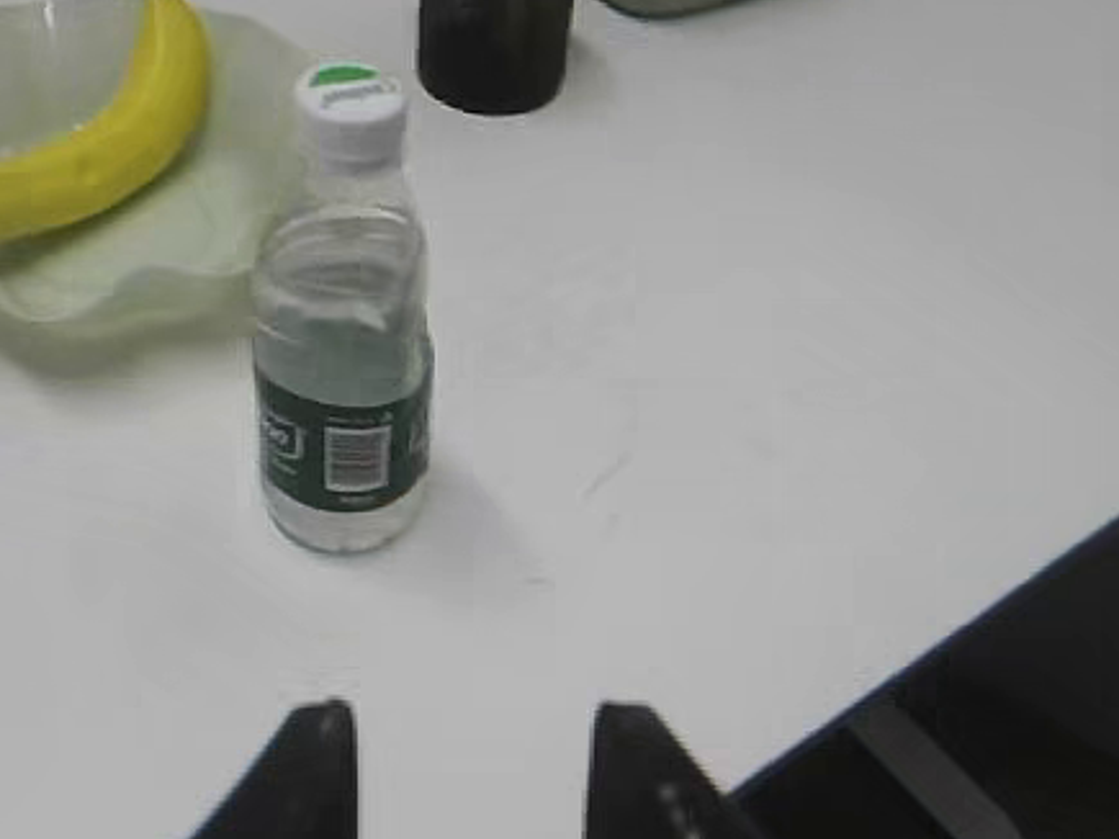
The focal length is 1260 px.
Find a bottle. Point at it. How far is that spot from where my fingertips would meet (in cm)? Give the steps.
Where the fingertips would meet: pixel (466, 789), depth ≈ 12.0 cm
Bottle: pixel (343, 341), depth ≈ 37.4 cm
Ahead = object depth − fingertip depth = 37.4 − 12.0 = 25.4 cm
Right of the fingertips ≈ -3.2 cm
Down from the fingertips ≈ -6.6 cm
Straight-line distance = √(ahead² + right² + down²) = √(25.4² + (-3.2)² + (-6.6)²) = 26.4 cm
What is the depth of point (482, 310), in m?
0.54
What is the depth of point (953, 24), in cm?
73.3
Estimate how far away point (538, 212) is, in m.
0.59
